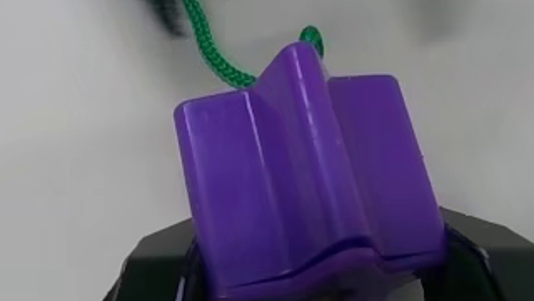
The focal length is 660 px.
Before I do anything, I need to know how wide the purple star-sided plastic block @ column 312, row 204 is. 1.2 inches
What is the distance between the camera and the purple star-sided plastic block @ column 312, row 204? 3.0 inches
